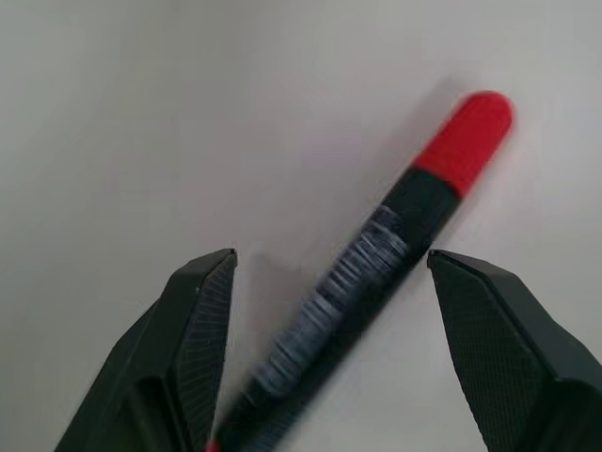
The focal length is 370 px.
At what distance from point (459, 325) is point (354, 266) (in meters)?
0.028

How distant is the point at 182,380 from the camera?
0.201 feet

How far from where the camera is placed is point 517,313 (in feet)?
0.212

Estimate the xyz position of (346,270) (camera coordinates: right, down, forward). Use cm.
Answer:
(1.3, 1.2, 9.7)

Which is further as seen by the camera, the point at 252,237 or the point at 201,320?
the point at 252,237

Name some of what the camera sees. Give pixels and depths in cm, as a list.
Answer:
- red marker (376, 273): 9.6 cm

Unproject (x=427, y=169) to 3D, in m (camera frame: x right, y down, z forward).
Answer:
(0.037, -0.016, 0.103)

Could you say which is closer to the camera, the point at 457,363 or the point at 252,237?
the point at 457,363

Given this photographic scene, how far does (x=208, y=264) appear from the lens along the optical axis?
0.272 ft

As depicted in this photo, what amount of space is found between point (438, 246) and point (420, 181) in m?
0.020

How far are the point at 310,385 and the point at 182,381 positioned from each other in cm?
4.0

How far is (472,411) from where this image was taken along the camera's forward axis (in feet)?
0.249

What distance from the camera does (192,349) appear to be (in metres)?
0.066

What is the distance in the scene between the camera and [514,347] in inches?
2.49

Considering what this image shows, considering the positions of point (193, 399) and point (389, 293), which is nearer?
point (193, 399)

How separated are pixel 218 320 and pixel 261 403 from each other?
0.087 ft

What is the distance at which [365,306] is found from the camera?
9.4 centimetres

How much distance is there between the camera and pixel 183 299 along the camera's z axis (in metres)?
0.070
